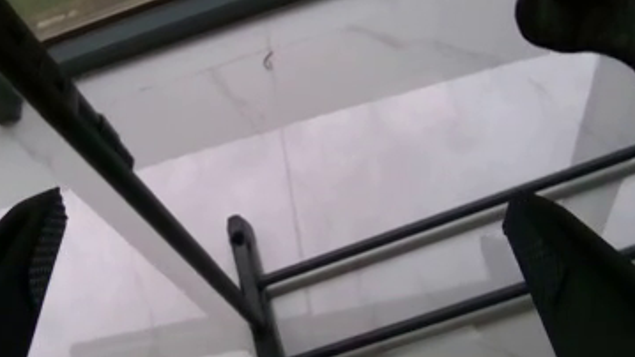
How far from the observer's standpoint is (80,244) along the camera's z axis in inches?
40.51

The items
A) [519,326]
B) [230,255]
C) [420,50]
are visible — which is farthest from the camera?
[420,50]

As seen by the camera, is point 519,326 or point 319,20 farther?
point 319,20

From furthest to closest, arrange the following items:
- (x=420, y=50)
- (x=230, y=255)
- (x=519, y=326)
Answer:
(x=420, y=50) → (x=230, y=255) → (x=519, y=326)

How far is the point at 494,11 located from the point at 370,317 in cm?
62.3

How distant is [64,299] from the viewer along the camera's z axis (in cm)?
97.1

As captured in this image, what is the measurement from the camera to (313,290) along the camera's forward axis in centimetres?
90.3

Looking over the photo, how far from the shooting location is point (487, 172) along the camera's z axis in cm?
95.8

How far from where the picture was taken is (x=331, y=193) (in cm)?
98.9

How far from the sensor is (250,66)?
1.19 meters

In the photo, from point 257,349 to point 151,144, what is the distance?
0.51 metres

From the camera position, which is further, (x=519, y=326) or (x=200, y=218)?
(x=200, y=218)

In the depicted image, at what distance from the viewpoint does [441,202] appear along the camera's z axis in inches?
37.18

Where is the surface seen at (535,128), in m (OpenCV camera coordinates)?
(0.340, -0.078, 0.985)

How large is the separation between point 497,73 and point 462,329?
46.4 cm

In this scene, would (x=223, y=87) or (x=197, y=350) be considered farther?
(x=223, y=87)

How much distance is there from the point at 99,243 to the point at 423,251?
57.6 cm

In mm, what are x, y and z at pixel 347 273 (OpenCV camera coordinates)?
(43, 149, 910)

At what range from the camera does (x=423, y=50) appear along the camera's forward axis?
111.6 centimetres

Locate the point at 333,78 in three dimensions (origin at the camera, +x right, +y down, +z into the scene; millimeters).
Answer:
(24, -188, 1125)

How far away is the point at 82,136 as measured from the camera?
315 millimetres

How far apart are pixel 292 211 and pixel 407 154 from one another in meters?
0.21

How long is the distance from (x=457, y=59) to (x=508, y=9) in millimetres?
136
